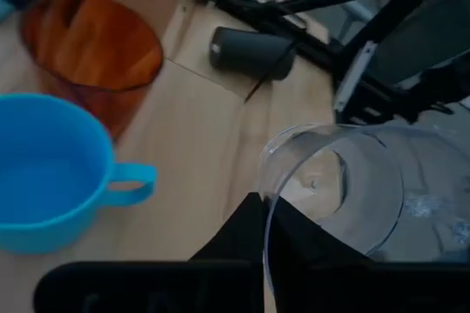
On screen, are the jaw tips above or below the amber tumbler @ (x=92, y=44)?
Below.
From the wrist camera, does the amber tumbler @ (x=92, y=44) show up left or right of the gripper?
Left!
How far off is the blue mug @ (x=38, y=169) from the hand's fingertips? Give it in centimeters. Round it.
Approximately 21 cm.
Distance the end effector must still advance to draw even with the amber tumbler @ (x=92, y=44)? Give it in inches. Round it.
Approx. 6 in.
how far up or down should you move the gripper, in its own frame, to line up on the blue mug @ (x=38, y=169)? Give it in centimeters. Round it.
Down 3 cm.
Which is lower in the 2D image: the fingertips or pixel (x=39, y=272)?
Pixel (x=39, y=272).
